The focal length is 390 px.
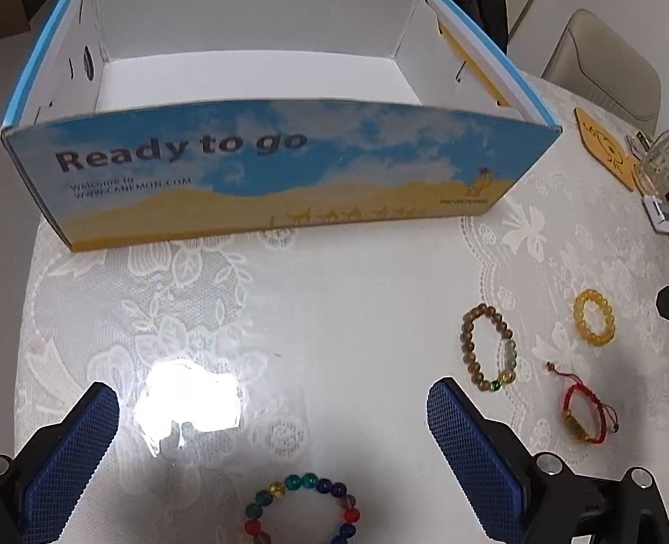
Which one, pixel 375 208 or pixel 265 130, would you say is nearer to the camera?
pixel 265 130

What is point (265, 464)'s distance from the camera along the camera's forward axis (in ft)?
0.651

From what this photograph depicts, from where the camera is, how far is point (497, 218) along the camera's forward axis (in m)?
0.339

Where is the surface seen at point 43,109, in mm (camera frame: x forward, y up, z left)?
(151, 91, 153)

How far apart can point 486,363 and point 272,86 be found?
0.299 m

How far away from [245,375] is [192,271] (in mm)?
75

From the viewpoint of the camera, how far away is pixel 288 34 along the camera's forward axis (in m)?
0.343

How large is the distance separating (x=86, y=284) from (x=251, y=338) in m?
0.114

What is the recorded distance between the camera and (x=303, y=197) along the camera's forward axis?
0.237 m

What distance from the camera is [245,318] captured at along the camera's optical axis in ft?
0.762

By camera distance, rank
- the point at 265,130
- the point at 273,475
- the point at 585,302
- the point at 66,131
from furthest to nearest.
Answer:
the point at 585,302
the point at 273,475
the point at 265,130
the point at 66,131

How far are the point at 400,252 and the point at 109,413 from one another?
233 mm

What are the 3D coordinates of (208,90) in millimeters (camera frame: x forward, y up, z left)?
(305, 165, 107)

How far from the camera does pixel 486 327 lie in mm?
282

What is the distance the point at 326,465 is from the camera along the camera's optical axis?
0.208 metres

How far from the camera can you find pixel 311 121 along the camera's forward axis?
0.175 meters

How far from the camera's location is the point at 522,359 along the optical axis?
28.1cm

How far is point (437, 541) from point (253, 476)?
133 millimetres

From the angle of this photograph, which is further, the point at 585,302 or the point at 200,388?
the point at 585,302

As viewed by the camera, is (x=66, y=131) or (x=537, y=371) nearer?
(x=66, y=131)

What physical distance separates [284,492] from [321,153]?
7.44 inches

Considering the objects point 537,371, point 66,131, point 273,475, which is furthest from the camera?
point 537,371

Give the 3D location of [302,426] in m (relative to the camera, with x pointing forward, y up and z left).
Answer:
(0.214, -0.091, 0.017)
